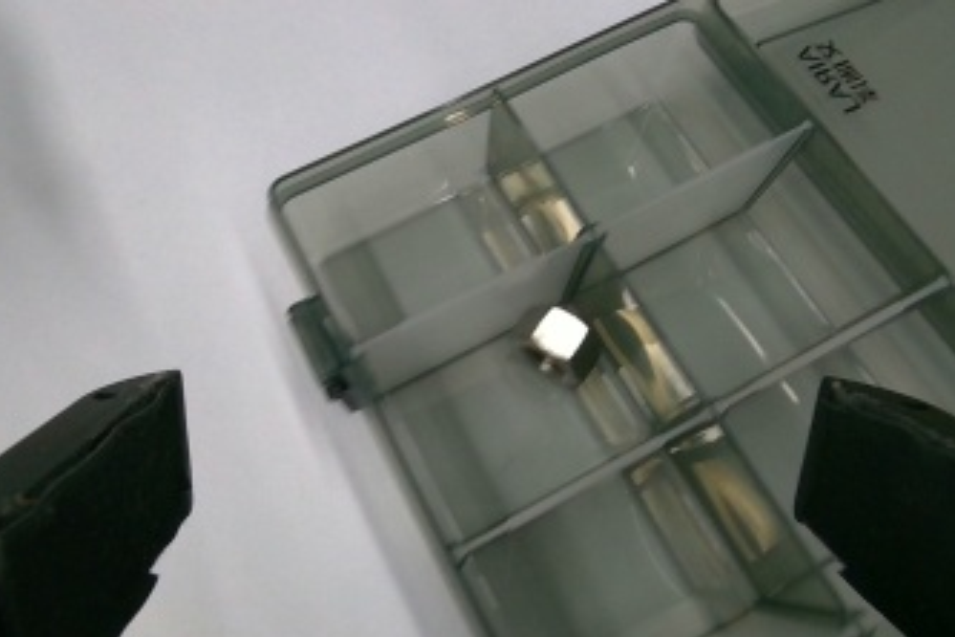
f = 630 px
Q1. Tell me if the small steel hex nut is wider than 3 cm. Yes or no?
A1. No

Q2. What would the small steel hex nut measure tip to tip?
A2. Roughly 2.3 cm.

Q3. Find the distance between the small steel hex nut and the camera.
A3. Maybe 16.1 cm.

